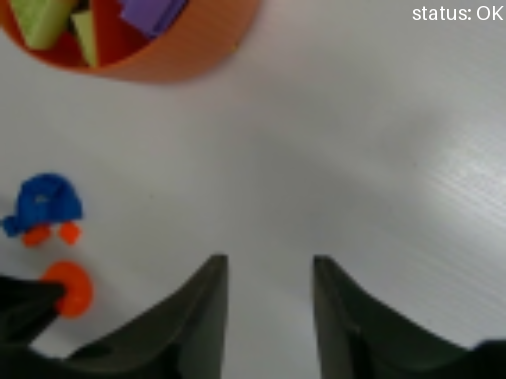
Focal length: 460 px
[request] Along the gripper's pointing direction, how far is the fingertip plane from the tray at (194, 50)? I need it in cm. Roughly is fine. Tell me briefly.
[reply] 15 cm more.
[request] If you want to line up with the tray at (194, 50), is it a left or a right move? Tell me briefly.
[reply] Hmm, left.
